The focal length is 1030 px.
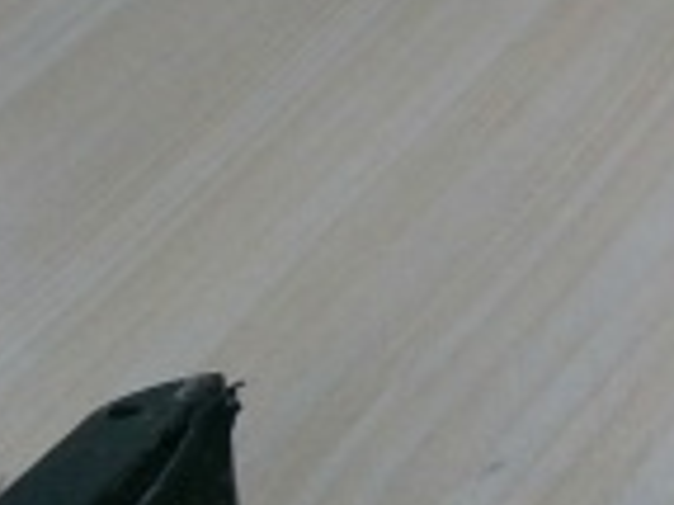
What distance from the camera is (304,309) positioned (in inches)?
6.77

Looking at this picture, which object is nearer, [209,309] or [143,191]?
[209,309]

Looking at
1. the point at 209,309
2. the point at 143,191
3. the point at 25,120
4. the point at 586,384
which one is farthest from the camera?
the point at 25,120

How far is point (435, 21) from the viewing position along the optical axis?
206mm

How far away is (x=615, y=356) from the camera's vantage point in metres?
0.150

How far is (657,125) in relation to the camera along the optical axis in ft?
0.574

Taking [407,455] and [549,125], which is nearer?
[407,455]

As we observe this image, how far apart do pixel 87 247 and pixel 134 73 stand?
43mm

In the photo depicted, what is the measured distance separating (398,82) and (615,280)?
6.2cm

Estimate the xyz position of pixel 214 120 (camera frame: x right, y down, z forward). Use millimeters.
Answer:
(-22, -24, 205)

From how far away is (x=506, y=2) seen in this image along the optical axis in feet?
0.669

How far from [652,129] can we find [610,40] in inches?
0.96

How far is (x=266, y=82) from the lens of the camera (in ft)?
0.680

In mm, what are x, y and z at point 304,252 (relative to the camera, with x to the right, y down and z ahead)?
(-5, 0, 179)

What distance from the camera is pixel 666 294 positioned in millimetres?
154

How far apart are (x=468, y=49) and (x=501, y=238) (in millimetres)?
46

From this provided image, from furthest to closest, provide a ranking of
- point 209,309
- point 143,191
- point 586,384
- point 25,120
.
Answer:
1. point 25,120
2. point 143,191
3. point 209,309
4. point 586,384

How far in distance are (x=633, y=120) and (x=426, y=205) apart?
40 mm

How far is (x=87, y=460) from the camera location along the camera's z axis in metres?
0.081

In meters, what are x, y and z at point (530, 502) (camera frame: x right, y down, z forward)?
(0.027, 0.035, 0.140)

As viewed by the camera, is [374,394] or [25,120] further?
[25,120]

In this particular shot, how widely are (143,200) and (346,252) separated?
0.042 metres

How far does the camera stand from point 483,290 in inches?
6.46
